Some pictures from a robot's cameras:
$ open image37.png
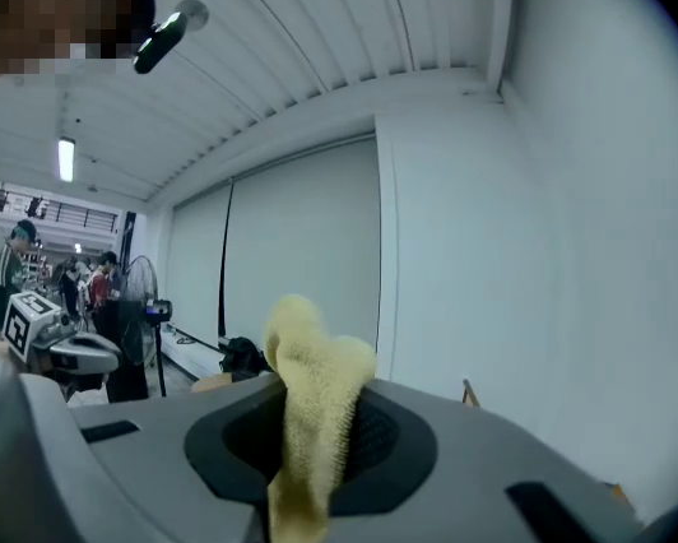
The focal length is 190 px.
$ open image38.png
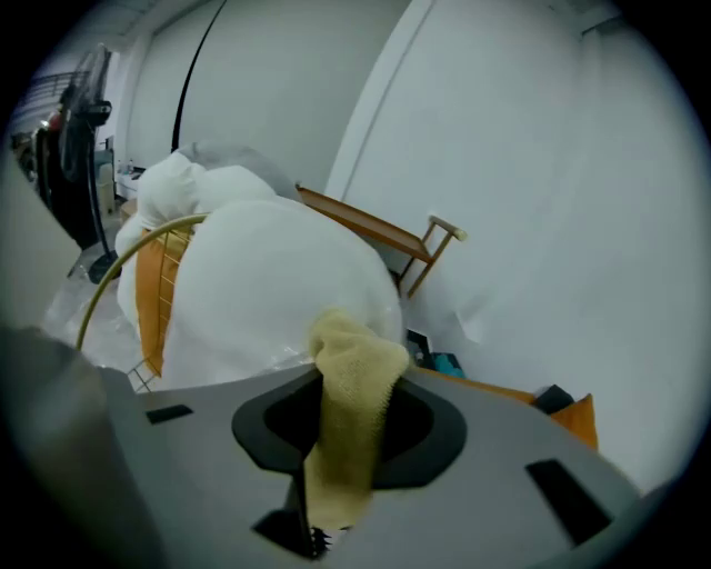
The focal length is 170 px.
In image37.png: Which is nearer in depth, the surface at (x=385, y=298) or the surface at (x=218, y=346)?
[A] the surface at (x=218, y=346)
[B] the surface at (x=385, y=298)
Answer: [B] the surface at (x=385, y=298)
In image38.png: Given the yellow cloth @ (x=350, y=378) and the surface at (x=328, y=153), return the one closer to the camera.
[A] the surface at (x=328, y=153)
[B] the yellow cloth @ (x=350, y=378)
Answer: [B] the yellow cloth @ (x=350, y=378)
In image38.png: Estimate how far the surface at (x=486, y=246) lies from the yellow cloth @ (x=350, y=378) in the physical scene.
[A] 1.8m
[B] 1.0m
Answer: [B] 1.0m
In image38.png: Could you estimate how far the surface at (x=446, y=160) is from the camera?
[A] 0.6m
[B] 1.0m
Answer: [A] 0.6m
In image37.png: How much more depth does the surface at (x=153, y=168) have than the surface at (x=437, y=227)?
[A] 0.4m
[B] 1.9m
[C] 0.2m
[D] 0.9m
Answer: [D] 0.9m
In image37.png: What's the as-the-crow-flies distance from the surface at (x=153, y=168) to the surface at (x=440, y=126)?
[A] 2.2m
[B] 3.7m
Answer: [B] 3.7m
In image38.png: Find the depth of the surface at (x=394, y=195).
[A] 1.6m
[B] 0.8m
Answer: [B] 0.8m
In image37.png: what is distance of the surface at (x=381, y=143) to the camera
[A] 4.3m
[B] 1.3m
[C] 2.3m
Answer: [B] 1.3m
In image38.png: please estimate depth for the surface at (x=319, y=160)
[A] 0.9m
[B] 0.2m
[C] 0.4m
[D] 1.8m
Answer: [A] 0.9m
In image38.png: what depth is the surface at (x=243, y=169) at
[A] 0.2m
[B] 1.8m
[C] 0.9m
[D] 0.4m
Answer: [A] 0.2m
